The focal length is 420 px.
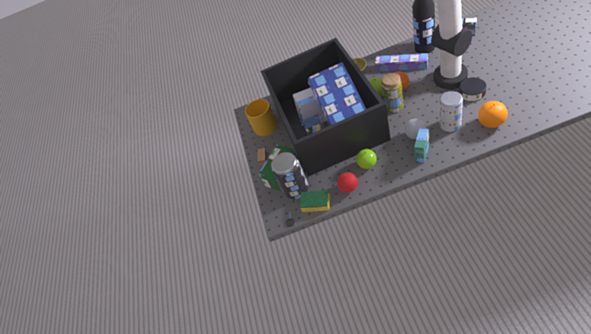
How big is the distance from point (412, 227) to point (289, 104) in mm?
969

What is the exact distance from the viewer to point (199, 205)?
2.598 m

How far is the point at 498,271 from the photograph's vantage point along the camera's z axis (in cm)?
190.5

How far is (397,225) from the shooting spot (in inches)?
85.35

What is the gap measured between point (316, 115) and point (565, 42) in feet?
2.928

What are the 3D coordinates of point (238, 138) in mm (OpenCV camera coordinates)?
(-388, -195, 2863)

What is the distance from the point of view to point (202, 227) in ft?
8.172

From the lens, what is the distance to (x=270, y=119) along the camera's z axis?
1530mm

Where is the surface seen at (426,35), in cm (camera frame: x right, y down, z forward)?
(47.3, -47.8, 153.4)

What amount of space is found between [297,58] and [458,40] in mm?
540

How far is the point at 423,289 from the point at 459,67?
1.037 meters

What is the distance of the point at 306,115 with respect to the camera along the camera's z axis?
1.390 metres

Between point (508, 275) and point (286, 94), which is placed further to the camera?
point (508, 275)

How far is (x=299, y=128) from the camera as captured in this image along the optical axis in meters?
1.540

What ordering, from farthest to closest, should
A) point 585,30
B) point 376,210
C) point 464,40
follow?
point 376,210 > point 585,30 > point 464,40

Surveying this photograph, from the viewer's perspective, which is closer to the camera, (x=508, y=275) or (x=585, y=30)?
(x=585, y=30)

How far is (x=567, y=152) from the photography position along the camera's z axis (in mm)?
2162
